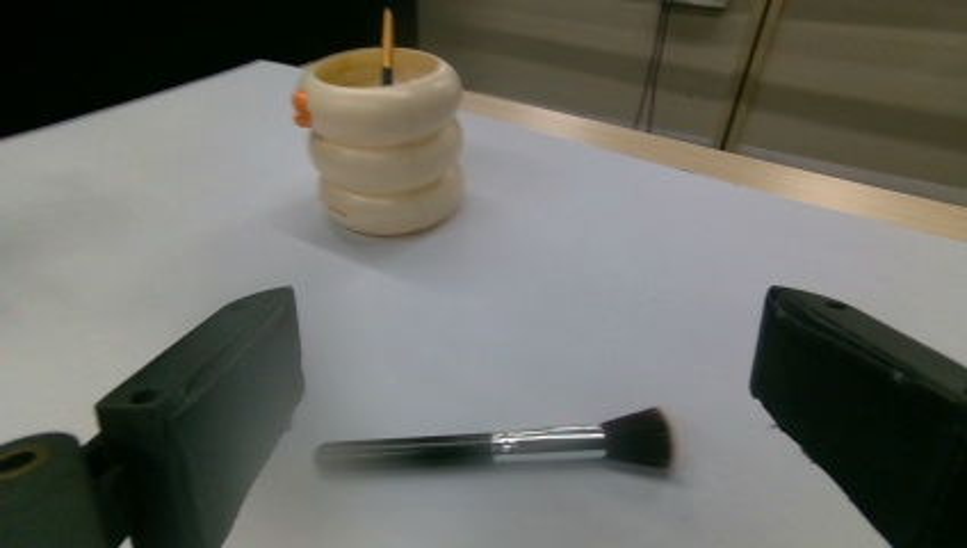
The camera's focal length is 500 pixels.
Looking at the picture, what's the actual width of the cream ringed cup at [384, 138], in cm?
My estimate is 9.6 cm.
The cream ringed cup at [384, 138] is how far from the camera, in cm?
About 28.3 cm.
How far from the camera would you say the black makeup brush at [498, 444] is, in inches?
About 8.0 in.
